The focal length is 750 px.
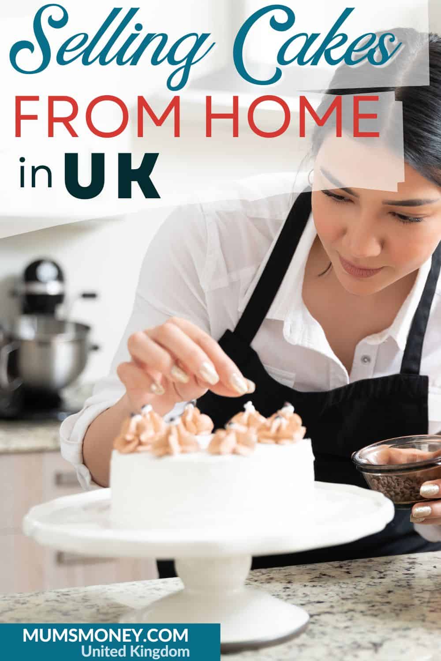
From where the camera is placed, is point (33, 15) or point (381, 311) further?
point (33, 15)

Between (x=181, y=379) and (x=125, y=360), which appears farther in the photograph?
(x=125, y=360)

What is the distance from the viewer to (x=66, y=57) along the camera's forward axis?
243cm

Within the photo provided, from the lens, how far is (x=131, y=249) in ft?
9.25

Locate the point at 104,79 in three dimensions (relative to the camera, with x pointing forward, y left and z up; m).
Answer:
(2.42, 0.38, 0.81)

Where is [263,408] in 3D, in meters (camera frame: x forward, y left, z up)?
(1.40, -0.08, -0.15)

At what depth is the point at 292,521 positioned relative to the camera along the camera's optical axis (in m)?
0.74

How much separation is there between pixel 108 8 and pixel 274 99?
694 mm

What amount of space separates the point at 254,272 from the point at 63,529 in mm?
789

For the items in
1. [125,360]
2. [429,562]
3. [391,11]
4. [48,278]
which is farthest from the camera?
[48,278]

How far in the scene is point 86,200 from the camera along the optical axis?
2.53m

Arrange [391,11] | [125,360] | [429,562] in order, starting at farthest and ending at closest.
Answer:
[391,11] > [125,360] > [429,562]

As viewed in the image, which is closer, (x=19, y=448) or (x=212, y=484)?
(x=212, y=484)

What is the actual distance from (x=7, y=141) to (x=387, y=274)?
1.57 m

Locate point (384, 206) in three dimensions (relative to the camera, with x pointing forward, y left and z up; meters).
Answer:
(1.10, -0.24, 0.18)

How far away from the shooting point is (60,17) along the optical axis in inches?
91.4

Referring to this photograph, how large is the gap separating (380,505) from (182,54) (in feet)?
5.24

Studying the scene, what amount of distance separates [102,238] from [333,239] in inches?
68.2

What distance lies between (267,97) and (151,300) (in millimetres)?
796

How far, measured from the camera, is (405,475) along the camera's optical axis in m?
0.97

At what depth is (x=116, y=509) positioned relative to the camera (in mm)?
763

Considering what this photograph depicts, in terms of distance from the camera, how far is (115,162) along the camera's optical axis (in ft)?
8.16

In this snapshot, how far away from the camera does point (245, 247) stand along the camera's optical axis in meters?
1.41
